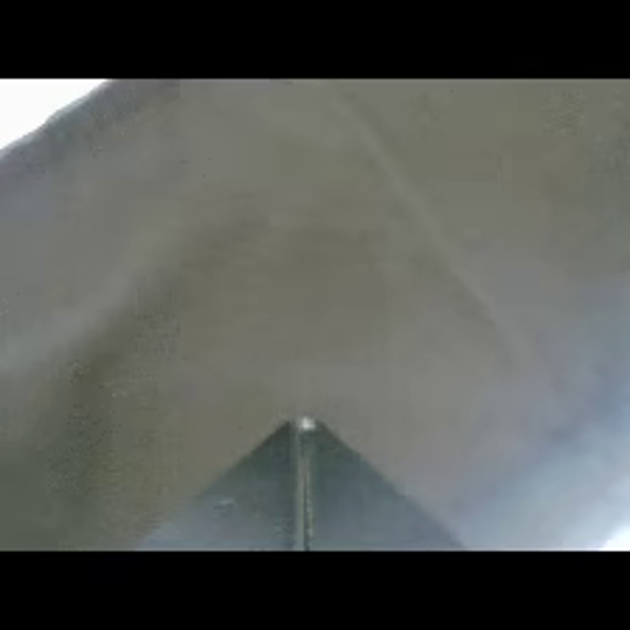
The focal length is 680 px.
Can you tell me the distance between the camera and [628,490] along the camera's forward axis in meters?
0.19
